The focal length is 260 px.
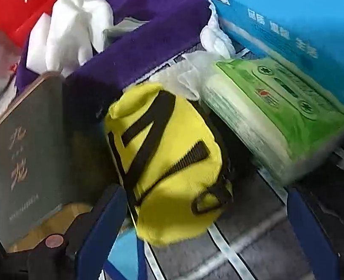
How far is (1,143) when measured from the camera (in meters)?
0.171

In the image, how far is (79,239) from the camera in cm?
7.8

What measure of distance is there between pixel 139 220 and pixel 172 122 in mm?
60

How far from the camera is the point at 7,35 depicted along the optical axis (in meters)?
0.350

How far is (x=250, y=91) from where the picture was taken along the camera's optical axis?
0.126 meters

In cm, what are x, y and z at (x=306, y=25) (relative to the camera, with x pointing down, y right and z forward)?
(-5.9, 6.8, 11.2)

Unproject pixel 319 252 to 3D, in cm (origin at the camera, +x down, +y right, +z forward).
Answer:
(3.9, 4.8, 7.1)

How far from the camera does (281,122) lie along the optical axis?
0.373 ft

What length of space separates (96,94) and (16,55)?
0.292 m

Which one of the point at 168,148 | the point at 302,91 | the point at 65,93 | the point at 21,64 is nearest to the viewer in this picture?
the point at 302,91

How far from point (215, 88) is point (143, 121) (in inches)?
2.24

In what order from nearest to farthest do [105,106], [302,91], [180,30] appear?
1. [302,91]
2. [180,30]
3. [105,106]

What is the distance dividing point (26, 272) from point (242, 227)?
0.109 metres

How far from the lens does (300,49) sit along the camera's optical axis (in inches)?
4.73

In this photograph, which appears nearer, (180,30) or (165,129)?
(165,129)

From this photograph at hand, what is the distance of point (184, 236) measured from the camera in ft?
0.455

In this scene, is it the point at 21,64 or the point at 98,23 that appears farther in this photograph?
the point at 21,64

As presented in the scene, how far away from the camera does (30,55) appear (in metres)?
0.217

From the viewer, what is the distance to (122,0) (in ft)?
1.033

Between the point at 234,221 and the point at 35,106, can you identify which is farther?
the point at 35,106

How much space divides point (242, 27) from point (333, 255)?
155mm

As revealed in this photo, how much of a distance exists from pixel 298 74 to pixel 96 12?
0.169 m

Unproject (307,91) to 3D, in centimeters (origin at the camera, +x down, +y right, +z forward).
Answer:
(-2.7, 7.5, 12.9)
